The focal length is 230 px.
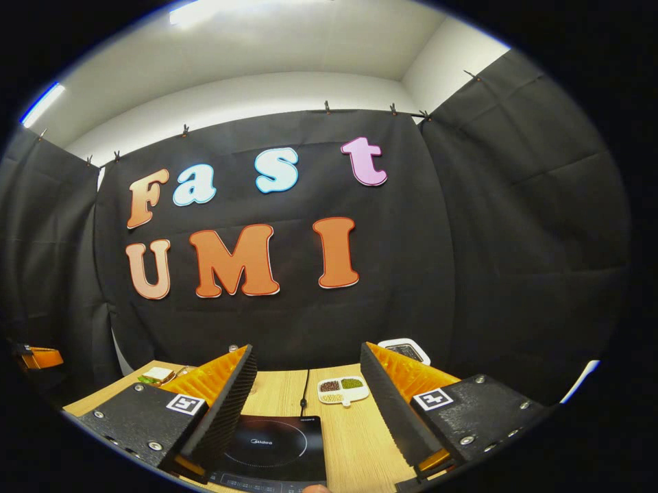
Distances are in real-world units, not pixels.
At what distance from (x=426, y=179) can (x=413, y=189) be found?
110 mm

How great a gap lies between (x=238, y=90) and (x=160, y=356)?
1.925 meters

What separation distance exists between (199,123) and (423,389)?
1549 mm

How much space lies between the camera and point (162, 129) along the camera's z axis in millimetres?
939

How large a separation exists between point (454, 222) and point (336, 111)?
0.894 metres

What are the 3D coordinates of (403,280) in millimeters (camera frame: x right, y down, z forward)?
(317, 160, 886)

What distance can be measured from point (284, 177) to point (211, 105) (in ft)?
3.052

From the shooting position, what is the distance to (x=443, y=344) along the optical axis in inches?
33.90

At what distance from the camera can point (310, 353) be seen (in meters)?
0.816

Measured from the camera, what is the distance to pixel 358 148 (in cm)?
96.3

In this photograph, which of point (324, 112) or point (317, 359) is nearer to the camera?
point (317, 359)

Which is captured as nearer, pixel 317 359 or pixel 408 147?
pixel 317 359

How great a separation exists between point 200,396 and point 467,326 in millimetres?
1064

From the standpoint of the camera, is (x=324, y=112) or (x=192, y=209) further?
(x=324, y=112)

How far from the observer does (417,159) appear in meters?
0.985

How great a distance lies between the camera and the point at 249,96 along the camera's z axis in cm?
105.2

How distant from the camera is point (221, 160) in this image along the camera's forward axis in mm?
880

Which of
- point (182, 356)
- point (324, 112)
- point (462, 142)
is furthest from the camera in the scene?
point (324, 112)

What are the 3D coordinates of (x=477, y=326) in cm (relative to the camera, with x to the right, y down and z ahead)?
(67.0, 39.0, 75.0)

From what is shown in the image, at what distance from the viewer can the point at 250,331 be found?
80.6 cm

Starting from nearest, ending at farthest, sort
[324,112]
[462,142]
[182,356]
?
[182,356] → [462,142] → [324,112]

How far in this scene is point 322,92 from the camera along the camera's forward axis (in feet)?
3.626

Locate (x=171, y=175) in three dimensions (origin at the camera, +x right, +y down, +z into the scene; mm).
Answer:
(-763, -411, 832)
